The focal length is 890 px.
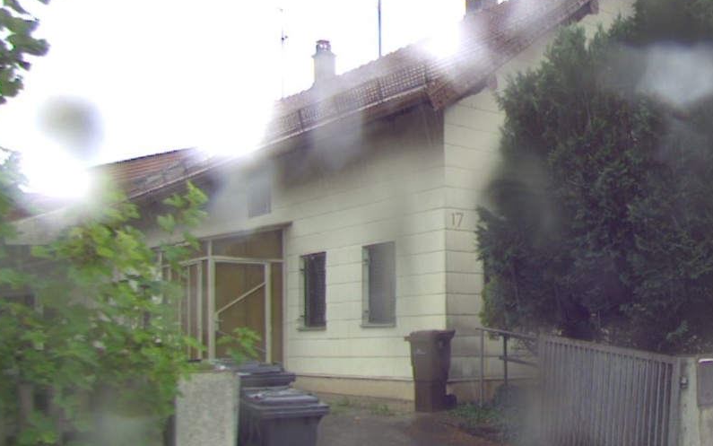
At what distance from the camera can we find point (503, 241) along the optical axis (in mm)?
8687

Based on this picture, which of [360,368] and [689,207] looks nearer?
[689,207]

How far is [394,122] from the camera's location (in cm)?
1262

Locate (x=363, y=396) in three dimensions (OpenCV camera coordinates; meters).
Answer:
(0.09, 2.10, 11.31)

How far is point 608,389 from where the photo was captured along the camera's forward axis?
721cm

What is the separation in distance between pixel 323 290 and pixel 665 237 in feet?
24.8

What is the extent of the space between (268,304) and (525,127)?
24.5ft

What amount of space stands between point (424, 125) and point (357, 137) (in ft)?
5.48

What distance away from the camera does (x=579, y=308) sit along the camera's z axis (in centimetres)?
864

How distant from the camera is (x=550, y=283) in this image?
8.53 m

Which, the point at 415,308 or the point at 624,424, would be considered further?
the point at 415,308

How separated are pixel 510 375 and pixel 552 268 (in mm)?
3713

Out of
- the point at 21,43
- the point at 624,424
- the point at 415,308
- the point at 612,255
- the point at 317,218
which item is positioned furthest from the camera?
the point at 317,218

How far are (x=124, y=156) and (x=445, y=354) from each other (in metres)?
19.2

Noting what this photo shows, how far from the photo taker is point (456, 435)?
8810 millimetres

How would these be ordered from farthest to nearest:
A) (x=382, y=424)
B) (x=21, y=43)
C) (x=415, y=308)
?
(x=415, y=308), (x=382, y=424), (x=21, y=43)

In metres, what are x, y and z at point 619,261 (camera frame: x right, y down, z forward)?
(2.50, 0.34, 8.27)

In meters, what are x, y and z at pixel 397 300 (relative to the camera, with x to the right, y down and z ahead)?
(0.57, 1.01, 12.23)

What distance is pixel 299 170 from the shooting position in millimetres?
14850

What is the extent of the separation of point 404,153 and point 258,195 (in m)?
4.71

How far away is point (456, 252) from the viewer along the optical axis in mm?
11478

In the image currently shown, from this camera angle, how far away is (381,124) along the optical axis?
12.9m
